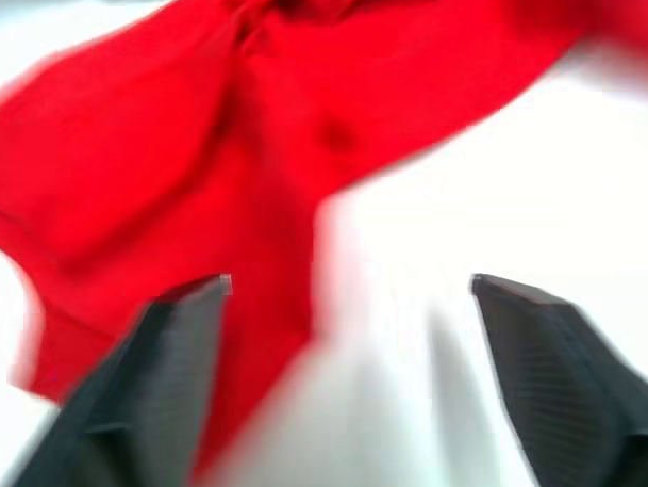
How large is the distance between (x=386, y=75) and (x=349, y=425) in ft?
0.469

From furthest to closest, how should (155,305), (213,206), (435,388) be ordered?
(213,206) > (435,388) > (155,305)

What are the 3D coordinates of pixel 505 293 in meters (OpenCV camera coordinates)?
(0.039, 0.011, 0.089)

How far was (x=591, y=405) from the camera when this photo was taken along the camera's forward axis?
61 millimetres

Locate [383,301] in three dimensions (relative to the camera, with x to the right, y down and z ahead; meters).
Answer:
(0.019, 0.018, 0.132)

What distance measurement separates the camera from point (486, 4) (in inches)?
7.44

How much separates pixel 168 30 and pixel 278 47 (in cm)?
7.1

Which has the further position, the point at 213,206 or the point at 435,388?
the point at 213,206

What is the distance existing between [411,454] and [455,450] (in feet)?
0.038

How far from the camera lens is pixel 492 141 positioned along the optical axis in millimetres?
160

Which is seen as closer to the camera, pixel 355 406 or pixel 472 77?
pixel 355 406

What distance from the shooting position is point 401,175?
157 mm

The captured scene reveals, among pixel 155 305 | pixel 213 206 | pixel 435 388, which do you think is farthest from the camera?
pixel 213 206

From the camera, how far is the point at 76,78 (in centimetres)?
21.1

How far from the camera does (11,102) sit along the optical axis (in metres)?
0.204

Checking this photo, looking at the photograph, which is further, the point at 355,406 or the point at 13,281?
the point at 13,281

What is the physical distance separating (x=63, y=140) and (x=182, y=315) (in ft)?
0.523

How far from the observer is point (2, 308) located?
0.552ft

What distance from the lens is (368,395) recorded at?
0.119 m

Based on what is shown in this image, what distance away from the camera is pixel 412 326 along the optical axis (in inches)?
4.96

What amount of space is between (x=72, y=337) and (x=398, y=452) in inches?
4.50

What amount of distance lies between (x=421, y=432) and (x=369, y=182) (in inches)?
3.43

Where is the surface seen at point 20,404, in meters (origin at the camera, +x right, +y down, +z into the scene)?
(-0.102, 0.054, 0.140)
